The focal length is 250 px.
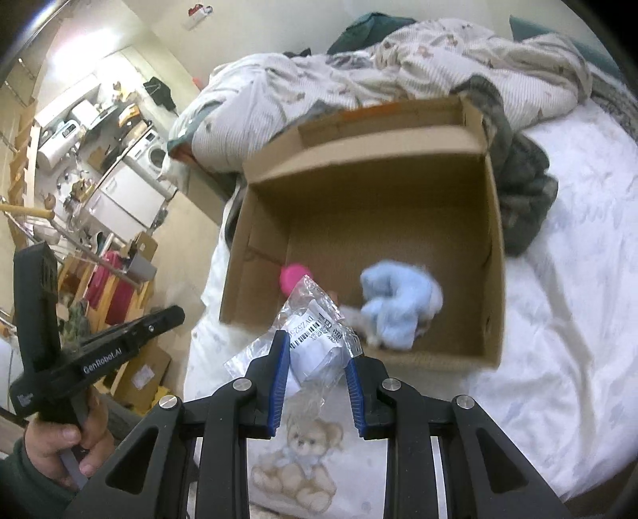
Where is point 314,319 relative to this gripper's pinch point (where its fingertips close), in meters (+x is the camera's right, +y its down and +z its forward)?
(-0.002, -0.014, 0.001)

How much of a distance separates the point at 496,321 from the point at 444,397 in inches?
3.75

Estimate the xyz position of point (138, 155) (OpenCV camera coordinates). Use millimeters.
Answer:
(-2032, -1387, 1990)

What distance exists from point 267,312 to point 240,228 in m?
0.12

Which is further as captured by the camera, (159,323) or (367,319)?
(367,319)

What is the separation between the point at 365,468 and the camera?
199mm

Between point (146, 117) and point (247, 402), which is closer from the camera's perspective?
point (247, 402)

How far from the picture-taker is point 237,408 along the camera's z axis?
66 millimetres

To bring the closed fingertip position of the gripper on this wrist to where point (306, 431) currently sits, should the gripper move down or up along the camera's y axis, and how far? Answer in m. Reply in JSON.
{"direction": "down", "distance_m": 0.147}

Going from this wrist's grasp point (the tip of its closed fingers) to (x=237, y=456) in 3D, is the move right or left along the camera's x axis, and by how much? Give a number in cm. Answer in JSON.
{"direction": "left", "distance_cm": 2.1}

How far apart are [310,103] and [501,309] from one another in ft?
1.80

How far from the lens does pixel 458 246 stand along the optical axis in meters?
0.25

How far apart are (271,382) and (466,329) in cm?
23.2

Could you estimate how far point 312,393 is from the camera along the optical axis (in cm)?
12.6

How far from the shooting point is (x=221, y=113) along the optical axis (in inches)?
19.15

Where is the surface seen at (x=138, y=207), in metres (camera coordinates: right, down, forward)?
(-1.921, -0.747, 2.052)

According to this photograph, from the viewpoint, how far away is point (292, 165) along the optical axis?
29.5 cm

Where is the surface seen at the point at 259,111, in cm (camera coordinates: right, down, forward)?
(-14.3, -41.2, 50.2)

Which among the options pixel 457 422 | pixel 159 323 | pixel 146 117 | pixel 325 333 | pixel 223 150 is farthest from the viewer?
pixel 146 117

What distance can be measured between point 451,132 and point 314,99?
37.5cm

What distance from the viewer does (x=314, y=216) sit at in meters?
0.36

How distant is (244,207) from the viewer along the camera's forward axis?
29.5 centimetres

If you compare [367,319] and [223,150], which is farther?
[223,150]

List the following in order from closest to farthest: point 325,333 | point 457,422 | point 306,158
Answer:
1. point 457,422
2. point 325,333
3. point 306,158

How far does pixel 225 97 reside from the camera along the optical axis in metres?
0.59

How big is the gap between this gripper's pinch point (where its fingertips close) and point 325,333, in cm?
0.9

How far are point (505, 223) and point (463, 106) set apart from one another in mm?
186
